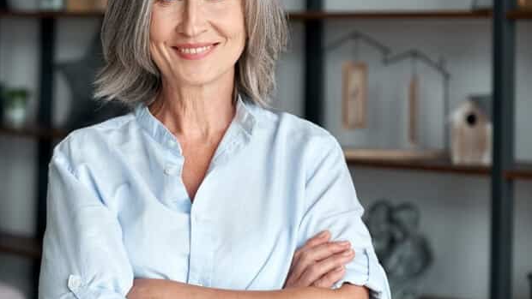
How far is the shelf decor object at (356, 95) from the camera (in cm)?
390.0
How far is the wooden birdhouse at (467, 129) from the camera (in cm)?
351.6
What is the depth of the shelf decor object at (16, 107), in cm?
462.9
